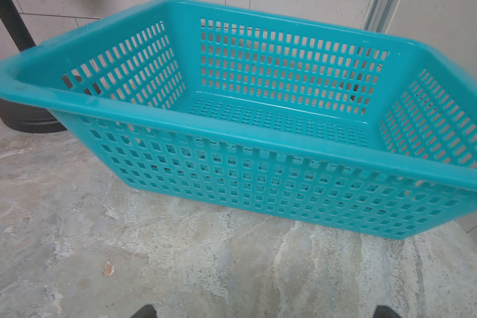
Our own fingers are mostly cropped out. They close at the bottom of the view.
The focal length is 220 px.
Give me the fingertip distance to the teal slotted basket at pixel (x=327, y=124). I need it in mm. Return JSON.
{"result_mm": 291}

